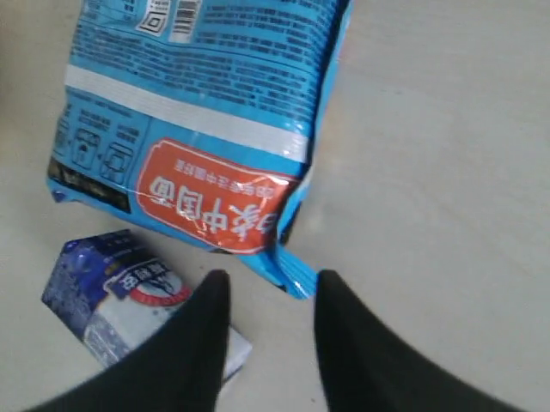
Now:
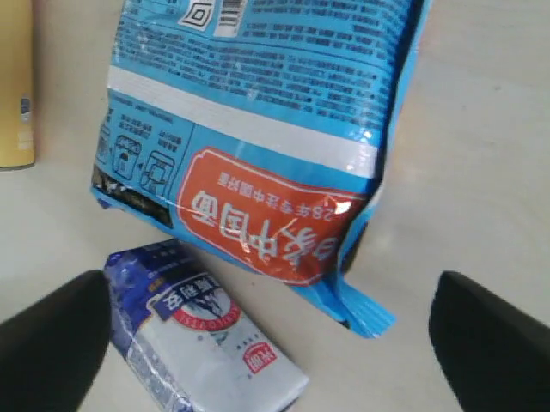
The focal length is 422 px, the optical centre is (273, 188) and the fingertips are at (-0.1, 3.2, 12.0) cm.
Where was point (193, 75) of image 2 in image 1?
[150, 75]
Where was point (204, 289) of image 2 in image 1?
[157, 272]
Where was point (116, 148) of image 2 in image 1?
[75, 140]
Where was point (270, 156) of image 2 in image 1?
[220, 144]
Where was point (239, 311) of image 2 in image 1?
[189, 290]
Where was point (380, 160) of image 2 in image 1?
[310, 147]
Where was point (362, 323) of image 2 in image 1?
[296, 285]
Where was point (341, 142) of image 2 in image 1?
[279, 131]
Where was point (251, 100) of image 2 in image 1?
[203, 97]
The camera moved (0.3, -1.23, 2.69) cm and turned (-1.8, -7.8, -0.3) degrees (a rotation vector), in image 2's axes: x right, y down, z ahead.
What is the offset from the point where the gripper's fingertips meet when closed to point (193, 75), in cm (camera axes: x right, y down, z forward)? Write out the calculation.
In image 1: (150, 75)
Lens distortion: small
Without the rotation = (150, 75) rotated by (1.8, 7.8, 0.3) degrees = (210, 64)
Parallax in x = 210 - 193 = 17 px
Pixels from centre = 210 - 273 = -63 px
Depth = (focal length * move right - pixels from centre * move ahead) / parallax = (422 * 0.3 - (-63) * 2.69) / 17 = (126.6 - (-169.47)) / 17 = 296.07 / 17 = 17.4 cm
Right of the camera = (x - centre x) * depth / focal length = (193 - 273) * 17.4 / 422 = -3.3 cm
Down from the camera = (y - centre y) * depth / focal length = (75 - 188) * 17.4 / 422 = -4.7 cm
From the fingertips = (right, down, depth) - fingertips = (-3.3, -4.7, 17.4) - (-0.1, 3.2, 12.0) = (-3.2, -7.9, 5.4) cm
If I closed now, would that point be between the fingertips? no
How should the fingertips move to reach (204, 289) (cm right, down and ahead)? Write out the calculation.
In image 1: (157, 272)
Lens distortion: small
Without the rotation = (157, 272) rotated by (1.8, 7.8, 0.3) degrees = (217, 256)
Parallax in y = 256 - 289 = -33 px
Pixels from centre = 256 - 188 = 68 px
Depth = (focal length * move down - pixels from centre * move ahead) / parallax = (422 * (-1.23) - 68 * 2.69) / (-33) = (-519.06 - 182.92) / (-33) = -701.98 / (-33) = 21.3 cm
Right of the camera = (x - centre x) * depth / focal length = (204 - 273) * 21.3 / 422 = -3.5 cm
Down from the camera = (y - centre y) * depth / focal length = (289 - 188) * 21.3 / 422 = 5.1 cm
From the fingertips = (right, down, depth) - fingertips = (-3.5, 5.1, 21.3) - (-0.1, 3.2, 12.0) = (-3.4, 1.9, 9.3) cm
If I closed now, would that point be between the fingertips? no
